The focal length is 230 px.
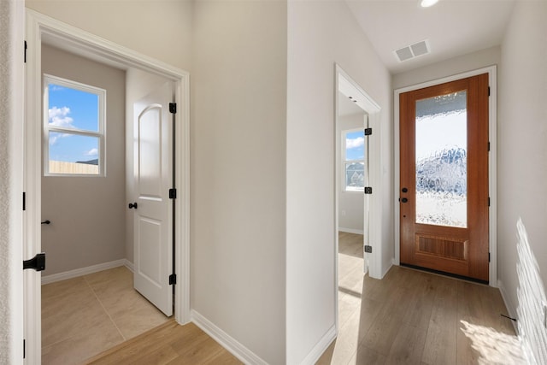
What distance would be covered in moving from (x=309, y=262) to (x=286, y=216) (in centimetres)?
44

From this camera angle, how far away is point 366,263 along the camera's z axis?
3021 millimetres

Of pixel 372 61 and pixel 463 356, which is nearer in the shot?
pixel 463 356

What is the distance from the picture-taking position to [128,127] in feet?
10.8

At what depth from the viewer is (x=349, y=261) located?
347 cm

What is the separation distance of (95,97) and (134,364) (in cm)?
328

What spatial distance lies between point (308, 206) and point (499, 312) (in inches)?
88.2

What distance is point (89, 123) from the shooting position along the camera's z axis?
3131 mm

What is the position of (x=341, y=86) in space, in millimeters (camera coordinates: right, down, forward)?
(642, -904, 2160)

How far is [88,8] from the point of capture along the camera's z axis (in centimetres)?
147

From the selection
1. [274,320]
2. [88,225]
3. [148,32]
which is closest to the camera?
[274,320]

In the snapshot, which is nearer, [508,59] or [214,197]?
[214,197]

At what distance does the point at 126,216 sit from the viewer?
11.1ft

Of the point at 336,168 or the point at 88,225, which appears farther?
the point at 88,225

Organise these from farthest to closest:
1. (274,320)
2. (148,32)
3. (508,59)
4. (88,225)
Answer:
(88,225) > (508,59) > (148,32) > (274,320)

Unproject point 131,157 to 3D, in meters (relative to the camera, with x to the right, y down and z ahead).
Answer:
(-1.99, -0.35, 3.20)

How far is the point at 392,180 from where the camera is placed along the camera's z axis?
3256 millimetres

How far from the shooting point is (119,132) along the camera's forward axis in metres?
3.31

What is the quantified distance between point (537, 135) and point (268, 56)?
73.4 inches

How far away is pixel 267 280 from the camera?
1.45 metres

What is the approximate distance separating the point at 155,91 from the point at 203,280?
5.88 ft

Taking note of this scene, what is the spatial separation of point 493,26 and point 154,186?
376 cm

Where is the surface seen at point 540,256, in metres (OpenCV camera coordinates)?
(1.68, 0.47, 1.44)
